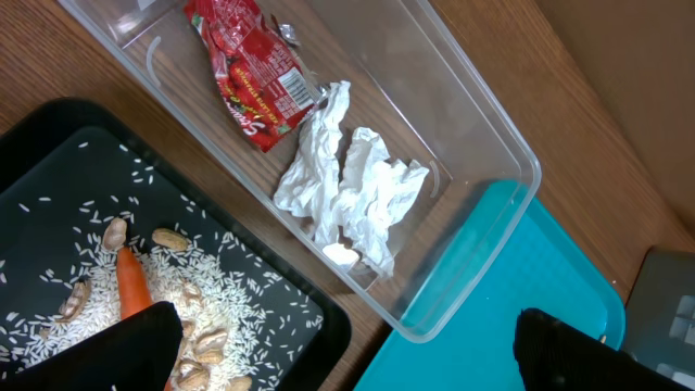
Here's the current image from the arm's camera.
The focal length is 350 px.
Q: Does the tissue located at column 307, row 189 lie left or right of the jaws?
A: Left.
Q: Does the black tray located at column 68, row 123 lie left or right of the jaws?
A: Left.
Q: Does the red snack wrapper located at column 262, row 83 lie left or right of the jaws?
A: Left.
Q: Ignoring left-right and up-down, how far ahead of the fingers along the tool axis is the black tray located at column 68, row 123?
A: 17.4 centimetres.
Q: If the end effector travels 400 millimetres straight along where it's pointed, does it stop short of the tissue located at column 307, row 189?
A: No.
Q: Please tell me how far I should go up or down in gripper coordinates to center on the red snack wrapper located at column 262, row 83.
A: 3.0 centimetres up.
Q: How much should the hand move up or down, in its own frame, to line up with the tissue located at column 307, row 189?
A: 5.3 centimetres down.
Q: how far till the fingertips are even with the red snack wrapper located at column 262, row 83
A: 22.1 centimetres.
